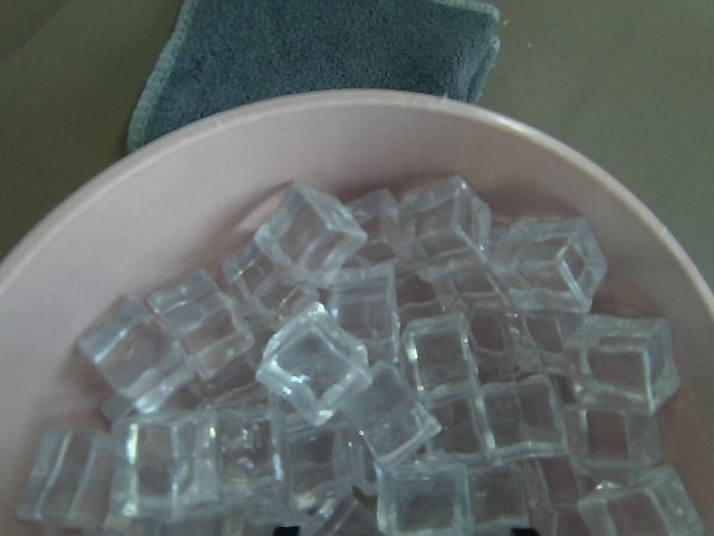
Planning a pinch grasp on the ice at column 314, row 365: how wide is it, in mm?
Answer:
28 millimetres
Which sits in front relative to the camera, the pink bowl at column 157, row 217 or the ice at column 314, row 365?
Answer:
The pink bowl
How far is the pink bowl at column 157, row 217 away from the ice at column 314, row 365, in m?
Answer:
0.062 metres
